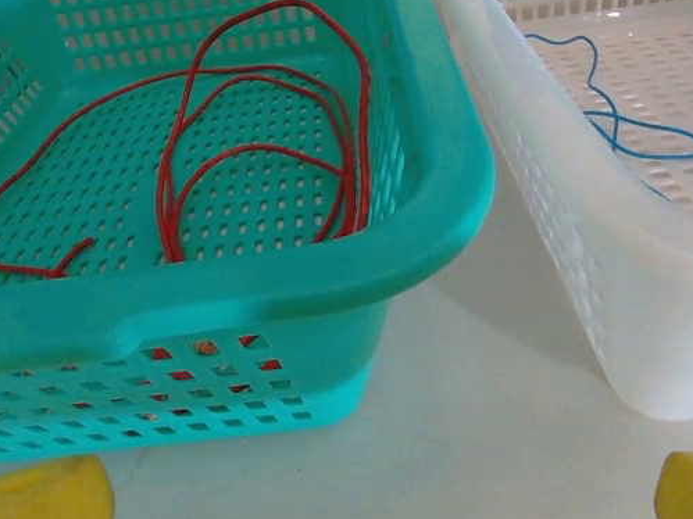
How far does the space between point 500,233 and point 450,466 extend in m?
0.109

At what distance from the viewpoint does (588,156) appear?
0.098 meters

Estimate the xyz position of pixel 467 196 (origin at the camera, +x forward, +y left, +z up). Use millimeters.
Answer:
(92, -20, 11)

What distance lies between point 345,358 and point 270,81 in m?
0.272

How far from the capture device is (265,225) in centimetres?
25.5

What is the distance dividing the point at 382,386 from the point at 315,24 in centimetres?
26.9

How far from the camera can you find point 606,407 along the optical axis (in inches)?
6.72

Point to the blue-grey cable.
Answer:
(652,156)

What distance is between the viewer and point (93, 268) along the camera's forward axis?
24.9 centimetres

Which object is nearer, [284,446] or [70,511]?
[70,511]

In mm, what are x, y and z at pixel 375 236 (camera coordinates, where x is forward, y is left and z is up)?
(87, -5, 4)

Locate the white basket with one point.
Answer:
[596,267]

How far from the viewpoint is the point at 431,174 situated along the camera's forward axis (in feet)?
0.318

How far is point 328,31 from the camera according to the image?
14.36 inches

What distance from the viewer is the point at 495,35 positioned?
140 mm

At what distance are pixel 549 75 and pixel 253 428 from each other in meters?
0.126

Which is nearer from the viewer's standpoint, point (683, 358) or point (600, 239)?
point (600, 239)

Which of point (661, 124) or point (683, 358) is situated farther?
point (661, 124)

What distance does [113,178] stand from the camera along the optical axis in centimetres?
30.2

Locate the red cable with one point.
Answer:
(364,117)
